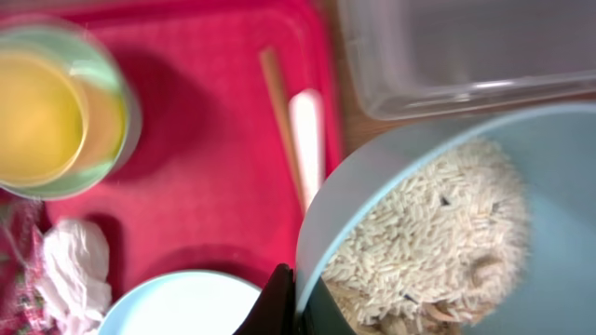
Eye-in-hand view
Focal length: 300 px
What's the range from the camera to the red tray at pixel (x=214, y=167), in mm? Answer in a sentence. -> In this image, the depth of the red tray at pixel (x=214, y=167) is roughly 259 millimeters.
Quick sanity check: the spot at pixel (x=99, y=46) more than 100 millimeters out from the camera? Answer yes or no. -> Yes
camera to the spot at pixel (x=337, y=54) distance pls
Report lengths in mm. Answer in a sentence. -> The estimated depth of the spot at pixel (x=337, y=54) from the camera is 255 millimeters.
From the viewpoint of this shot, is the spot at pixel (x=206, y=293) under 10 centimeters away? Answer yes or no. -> No
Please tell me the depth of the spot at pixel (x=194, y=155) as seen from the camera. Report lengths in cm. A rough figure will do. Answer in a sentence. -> Seen from the camera, the spot at pixel (x=194, y=155) lies at a depth of 26 centimeters.
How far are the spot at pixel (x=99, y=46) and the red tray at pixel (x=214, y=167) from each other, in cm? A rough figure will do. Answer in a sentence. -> As the crow flies, the spot at pixel (x=99, y=46) to the red tray at pixel (x=214, y=167) is 14 centimeters.
